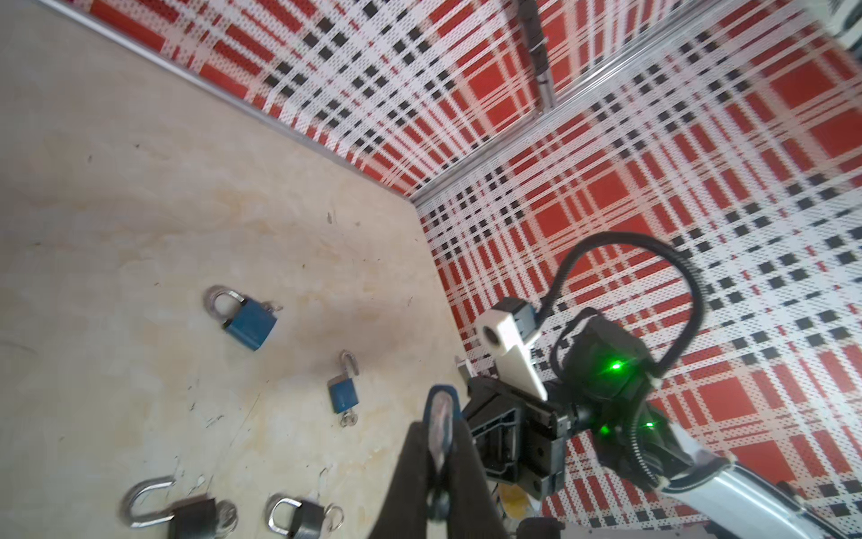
Estimate how much forward motion is left before the fingertips come level with the padlock at (249, 326). Give it in inches.
8.3 in.

Camera view: the padlock at (249, 326) left or right of the gripper?
Left.

